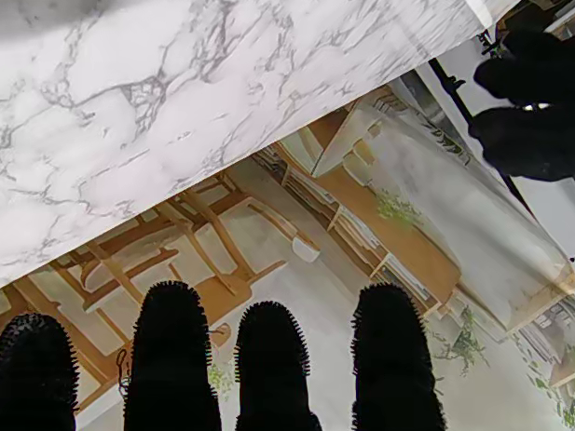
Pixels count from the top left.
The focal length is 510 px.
**In the actual world, the surface at x=326, y=170 is how far from the surface at x=527, y=285? (in cm) Number only.**
58.5

**Quick one: how much further out is the surface at x=533, y=265 than the surface at x=184, y=4? (in cm) Number only.**
104.5

**How much more distant from the viewpoint is the surface at x=326, y=170 than the surface at x=315, y=283? (in cm) Number only.**
21.3

**Is the surface at x=224, y=132 more than 20 cm from where the picture was taken? (yes/no)**
Yes

**For this image, determine the depth of the surface at x=513, y=306. (in cm) Number only.**
111.1

**Estimate how far from the lens the surface at x=527, y=285 is. (in cm) Number only.**
120.6

